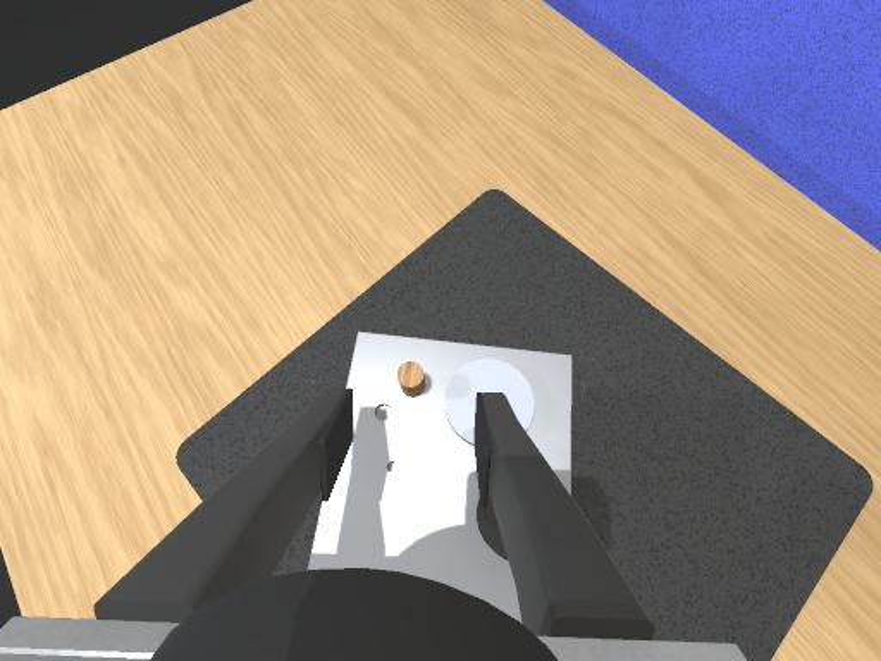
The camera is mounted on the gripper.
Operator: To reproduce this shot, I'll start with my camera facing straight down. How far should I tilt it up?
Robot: 22°
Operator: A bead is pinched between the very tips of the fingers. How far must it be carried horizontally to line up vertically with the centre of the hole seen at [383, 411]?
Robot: 2 cm
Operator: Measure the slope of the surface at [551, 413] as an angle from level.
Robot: 0°
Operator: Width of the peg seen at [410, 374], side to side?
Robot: 1 cm
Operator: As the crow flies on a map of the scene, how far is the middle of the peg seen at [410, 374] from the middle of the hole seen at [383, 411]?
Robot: 2 cm
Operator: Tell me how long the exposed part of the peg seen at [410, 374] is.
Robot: 2 cm
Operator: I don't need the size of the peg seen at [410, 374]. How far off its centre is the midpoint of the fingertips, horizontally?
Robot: 2 cm
